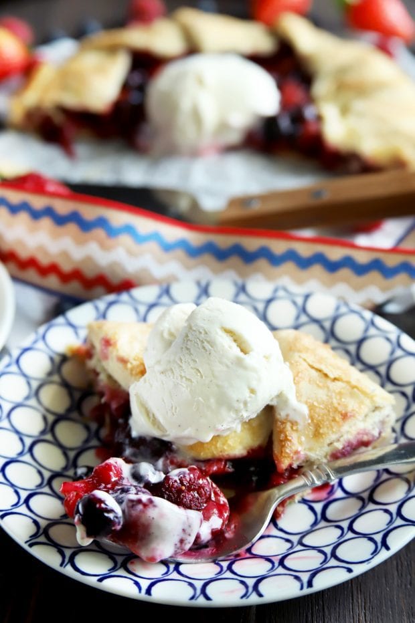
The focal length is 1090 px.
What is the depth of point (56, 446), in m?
0.42
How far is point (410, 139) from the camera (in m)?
0.60
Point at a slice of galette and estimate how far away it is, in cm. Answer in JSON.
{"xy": [232, 462], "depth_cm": 40.3}
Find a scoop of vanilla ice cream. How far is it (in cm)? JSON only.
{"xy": [210, 375], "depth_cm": 38.3}
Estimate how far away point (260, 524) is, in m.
0.38
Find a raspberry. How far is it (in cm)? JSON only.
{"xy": [185, 488], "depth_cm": 37.4}
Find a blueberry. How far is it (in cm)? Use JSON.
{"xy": [99, 514], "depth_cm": 35.6}
